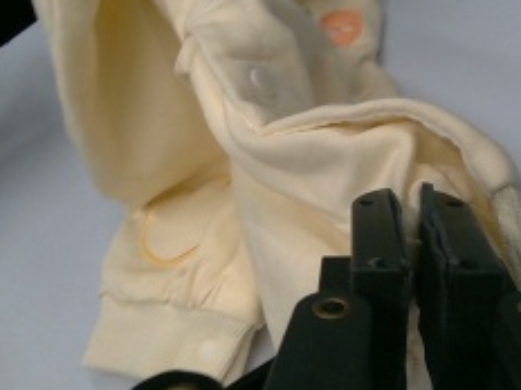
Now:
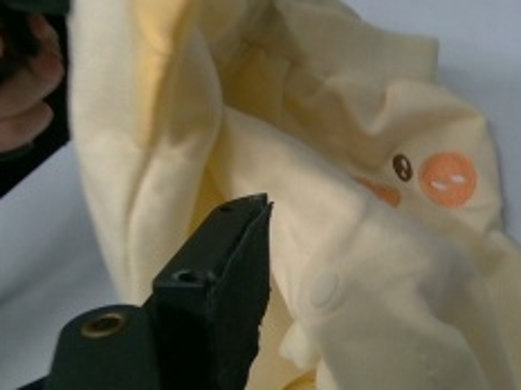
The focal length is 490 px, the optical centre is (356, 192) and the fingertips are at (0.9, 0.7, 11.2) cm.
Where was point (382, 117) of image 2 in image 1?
out of view
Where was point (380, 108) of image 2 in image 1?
out of view
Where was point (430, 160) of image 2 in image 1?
[328, 15]
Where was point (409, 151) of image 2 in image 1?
[313, 7]
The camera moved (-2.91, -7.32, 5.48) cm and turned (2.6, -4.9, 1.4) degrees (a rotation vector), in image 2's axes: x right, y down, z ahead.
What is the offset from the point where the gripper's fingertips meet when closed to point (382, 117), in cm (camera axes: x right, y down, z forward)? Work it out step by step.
Same point in image 1: out of view, so can't triangulate
Estimated depth ~ 23.7 cm
Right of the camera = (x - centre x) * depth / focal length = (382 - 356) * 23.7 / 490 = 1.3 cm
Down from the camera = (y - centre y) * depth / focal length = (117 - 192) * 23.7 / 490 = -3.6 cm
From the fingertips = (right, down, depth) - fingertips = (1.3, -3.6, 23.7) - (0.9, 0.7, 11.2) = (0.4, -4.3, 12.5) cm
Would the fingertips close on that exact spot? no
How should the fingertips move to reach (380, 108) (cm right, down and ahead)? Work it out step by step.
Same point in image 1: out of view, so can't triangulate
Estimated depth ~ 23.8 cm
Right of the camera = (x - centre x) * depth / focal length = (380 - 356) * 23.8 / 490 = 1.2 cm
Down from the camera = (y - centre y) * depth / focal length = (108 - 192) * 23.8 / 490 = -4.1 cm
From the fingertips = (right, down, depth) - fingertips = (1.2, -4.1, 23.8) - (0.9, 0.7, 11.2) = (0.3, -4.8, 12.6) cm
Would the fingertips close on that exact spot? no
